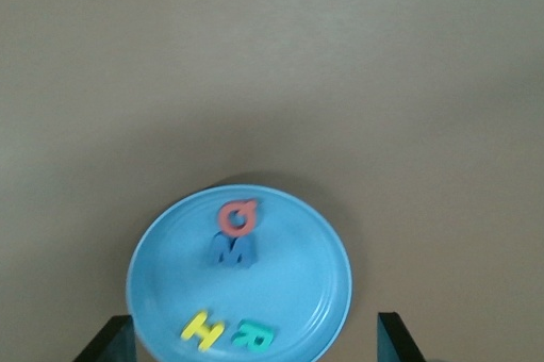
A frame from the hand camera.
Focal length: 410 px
how far left-right is the blue plate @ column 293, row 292 relative to the hand Answer: 0.8 in to the right
How much farther forward along the gripper's pointing direction is the blue plate than the fingertips? Answer: 8.6 in
